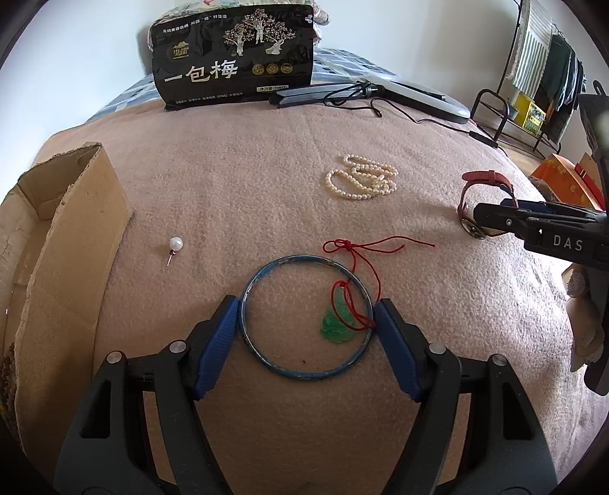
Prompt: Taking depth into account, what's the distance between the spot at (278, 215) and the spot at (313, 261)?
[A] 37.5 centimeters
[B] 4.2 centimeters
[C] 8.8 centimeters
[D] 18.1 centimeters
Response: [B]

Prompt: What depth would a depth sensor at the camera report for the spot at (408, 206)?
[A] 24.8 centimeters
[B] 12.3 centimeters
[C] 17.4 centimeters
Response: [C]

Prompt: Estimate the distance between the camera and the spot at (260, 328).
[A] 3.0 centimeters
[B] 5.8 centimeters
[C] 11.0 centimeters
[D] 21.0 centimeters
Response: [C]

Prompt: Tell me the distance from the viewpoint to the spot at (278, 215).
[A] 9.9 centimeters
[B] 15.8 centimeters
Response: [B]

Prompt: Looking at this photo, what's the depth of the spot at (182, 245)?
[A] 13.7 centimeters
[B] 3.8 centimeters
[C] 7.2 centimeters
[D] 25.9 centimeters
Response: [A]

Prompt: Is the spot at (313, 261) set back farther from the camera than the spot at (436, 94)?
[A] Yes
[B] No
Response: [B]

